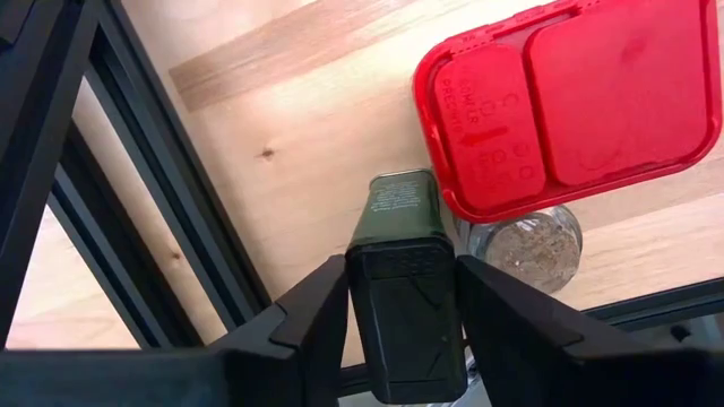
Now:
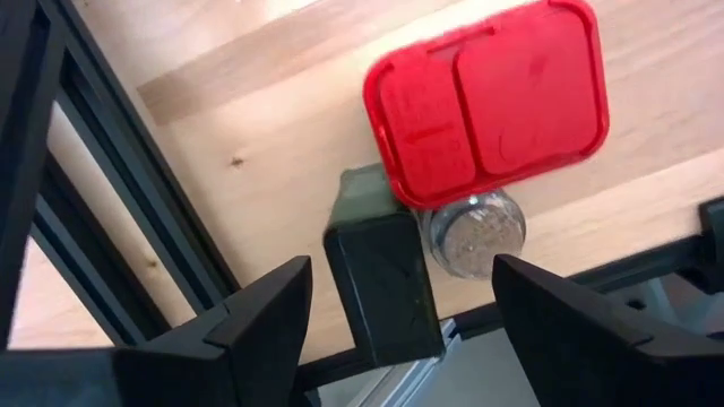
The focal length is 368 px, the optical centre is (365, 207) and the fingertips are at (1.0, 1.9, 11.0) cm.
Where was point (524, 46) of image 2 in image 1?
[616, 28]
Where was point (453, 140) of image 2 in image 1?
[520, 144]
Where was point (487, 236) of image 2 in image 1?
[536, 250]
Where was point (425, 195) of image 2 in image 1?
[482, 207]
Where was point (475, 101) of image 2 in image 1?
[550, 96]
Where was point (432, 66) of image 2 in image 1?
[499, 53]
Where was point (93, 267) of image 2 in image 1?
[114, 252]
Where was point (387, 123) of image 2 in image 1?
[441, 121]
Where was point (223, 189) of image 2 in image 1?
[251, 182]
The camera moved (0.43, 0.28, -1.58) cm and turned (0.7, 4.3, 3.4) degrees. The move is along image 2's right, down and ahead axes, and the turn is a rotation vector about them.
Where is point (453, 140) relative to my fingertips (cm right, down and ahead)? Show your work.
Same point in image 1: (520, 144)
Lens distortion: small
Without the rotation = (520, 144) rotated by (-0.7, -4.3, -3.4) degrees = (484, 142)
Parallax in x = 484 - 453 = 31 px
Pixels from centre = 484 - 365 = 119 px
Depth = (focal length × move right - pixels from centre × move ahead) / parallax = (368 × 0.43 - 119 × (-1.58)) / 31 = (158.24 - (-188.02)) / 31 = 346.26 / 31 = 11.2 cm
Right of the camera = (x - centre x) × depth / focal length = (453 - 365) × 11.2 / 368 = 2.7 cm
Down from the camera = (y - centre y) × depth / focal length = (140 - 207) × 11.2 / 368 = -2.0 cm
Offset = (right, down, depth) - fingertips = (2.7, -2.0, 11.2) - (1.0, 1.9, 11.0) = (1.7, -3.9, 0.2) cm
Between the fingers? no
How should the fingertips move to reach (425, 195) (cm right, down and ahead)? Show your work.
Same point in image 1: (482, 207)
Lens distortion: small
Without the rotation = (482, 207) rotated by (-0.7, -4.3, -3.4) degrees = (452, 205)
Parallax in x = 452 - 425 = 27 px
Pixels from centre = 452 - 365 = 87 px
Depth = (focal length × move right - pixels from centre × move ahead) / parallax = (368 × 0.43 - 87 × (-1.58)) / 27 = (158.24 - (-137.46)) / 27 = 295.7 / 27 = 11.0 cm
Right of the camera = (x - centre x) × depth / focal length = (425 - 365) × 11.0 / 368 = 1.8 cm
Down from the camera = (y - centre y) × depth / focal length = (195 - 207) × 11.0 / 368 = -0.4 cm
Offset = (right, down, depth) - fingertips = (1.8, -0.4, 11.0) - (1.0, 1.9, 11.0) = (0.8, -2.3, 0.0) cm
Between the fingers? no
